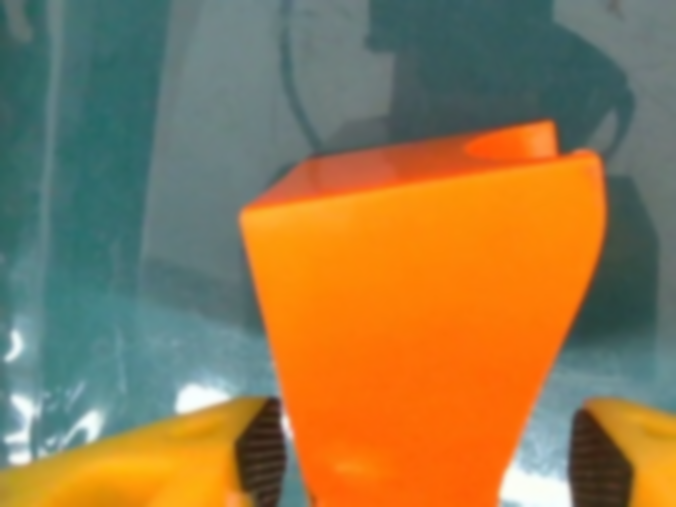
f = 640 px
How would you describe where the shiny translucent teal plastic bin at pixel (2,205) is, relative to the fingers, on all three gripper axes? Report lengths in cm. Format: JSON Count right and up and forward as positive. {"right_cm": -6.7, "up_cm": 2.6, "forward_cm": 1.9}
